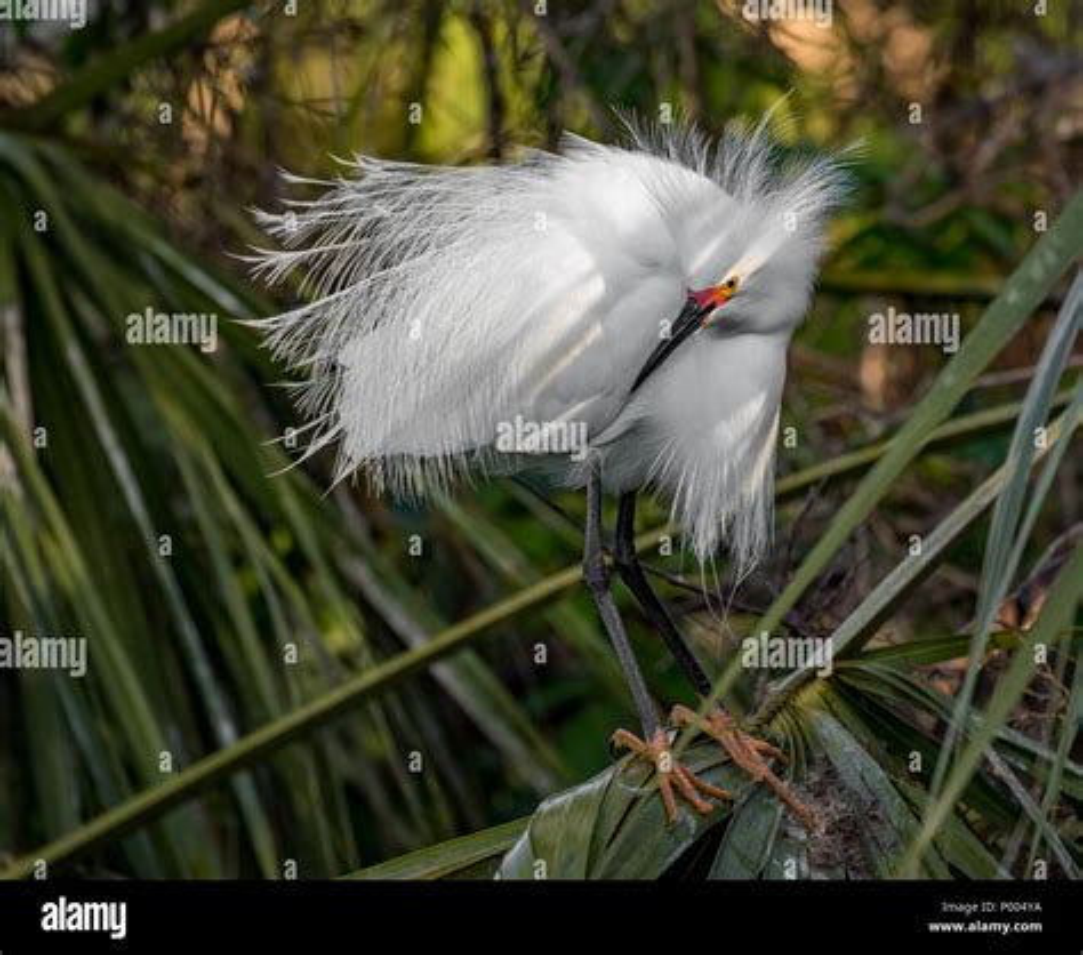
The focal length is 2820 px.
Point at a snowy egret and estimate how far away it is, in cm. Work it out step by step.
Location: (570, 346)
Opposite edges: (295, 181), (768, 503)
Apparent span = √((768 − 295)² + (503 − 181)²) = 572 px
Real span ≈ 30.0 cm
Distance = focal length × real span ÷ apparent span = 2820 × 30.0 ÷ 572 = 147.9 cm
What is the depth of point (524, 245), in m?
1.469
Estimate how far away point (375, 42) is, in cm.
199.0
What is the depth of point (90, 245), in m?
1.686
